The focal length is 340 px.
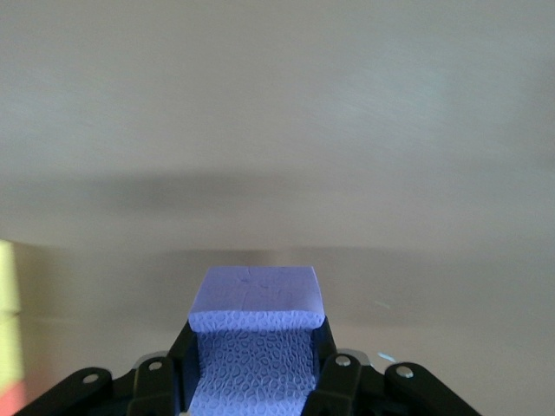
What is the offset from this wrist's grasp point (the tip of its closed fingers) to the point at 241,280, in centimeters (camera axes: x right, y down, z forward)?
(-0.9, -2.3, 1.2)

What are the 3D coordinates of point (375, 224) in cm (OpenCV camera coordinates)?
(7.3, 1.1, 25.7)

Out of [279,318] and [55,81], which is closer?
[279,318]

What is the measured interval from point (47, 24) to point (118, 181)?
11.8 cm

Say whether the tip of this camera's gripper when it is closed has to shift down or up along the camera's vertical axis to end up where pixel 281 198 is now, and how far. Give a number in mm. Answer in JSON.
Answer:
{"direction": "up", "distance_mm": 68}

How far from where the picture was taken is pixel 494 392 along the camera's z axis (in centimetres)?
28.2

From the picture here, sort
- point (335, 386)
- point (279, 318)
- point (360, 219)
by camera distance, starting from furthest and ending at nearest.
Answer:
point (360, 219), point (279, 318), point (335, 386)

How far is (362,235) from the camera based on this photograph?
0.26 metres

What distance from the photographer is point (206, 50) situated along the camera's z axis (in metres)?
0.24

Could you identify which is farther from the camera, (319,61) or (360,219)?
(360,219)

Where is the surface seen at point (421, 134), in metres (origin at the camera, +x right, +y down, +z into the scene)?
(0.103, -0.055, 0.244)

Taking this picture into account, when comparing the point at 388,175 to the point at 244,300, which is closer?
the point at 244,300

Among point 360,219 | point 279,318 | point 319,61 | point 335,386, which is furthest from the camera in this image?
point 360,219

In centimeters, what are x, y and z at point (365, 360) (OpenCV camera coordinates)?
(6.9, 12.1, 26.7)

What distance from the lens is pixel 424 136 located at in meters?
0.24

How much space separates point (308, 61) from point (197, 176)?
0.12m

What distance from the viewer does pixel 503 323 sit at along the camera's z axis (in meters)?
0.27

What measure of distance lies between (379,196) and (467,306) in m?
0.12

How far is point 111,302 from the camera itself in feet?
0.90

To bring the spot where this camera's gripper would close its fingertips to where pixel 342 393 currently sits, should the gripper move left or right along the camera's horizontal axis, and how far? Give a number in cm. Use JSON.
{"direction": "right", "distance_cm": 2.9}

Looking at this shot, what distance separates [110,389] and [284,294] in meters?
0.08

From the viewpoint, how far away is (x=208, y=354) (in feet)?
0.46

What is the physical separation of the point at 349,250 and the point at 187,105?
0.16 meters

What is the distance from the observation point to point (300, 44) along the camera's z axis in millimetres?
234

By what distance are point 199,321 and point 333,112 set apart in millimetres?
172

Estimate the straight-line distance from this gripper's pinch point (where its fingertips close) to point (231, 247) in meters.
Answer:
0.11

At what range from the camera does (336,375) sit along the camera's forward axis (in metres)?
0.11
